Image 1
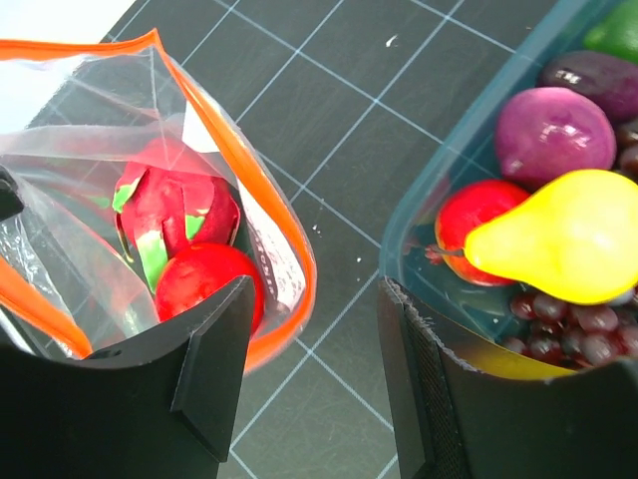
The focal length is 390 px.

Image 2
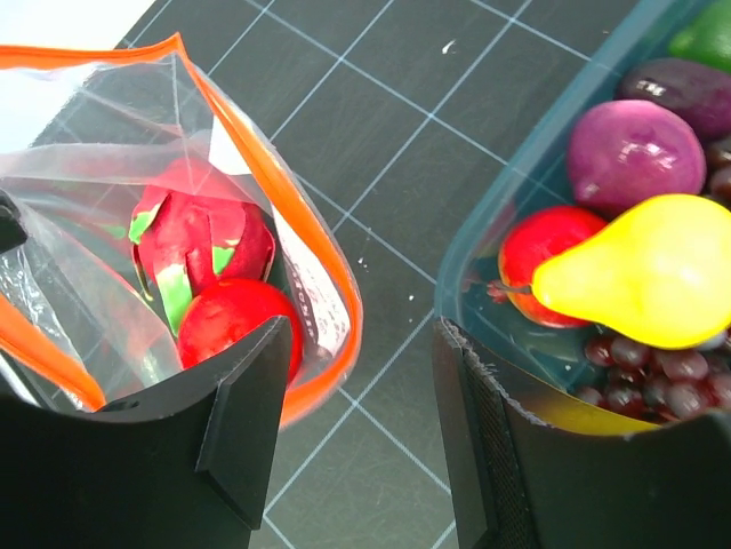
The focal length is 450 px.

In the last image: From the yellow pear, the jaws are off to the left as seen in the photo.
